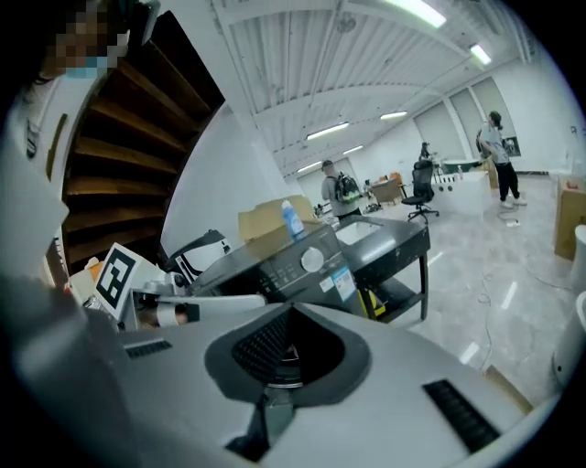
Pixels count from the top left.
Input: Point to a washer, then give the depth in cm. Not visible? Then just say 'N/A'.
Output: (303,261), 35.1 centimetres
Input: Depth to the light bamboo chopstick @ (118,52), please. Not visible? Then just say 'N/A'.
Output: N/A
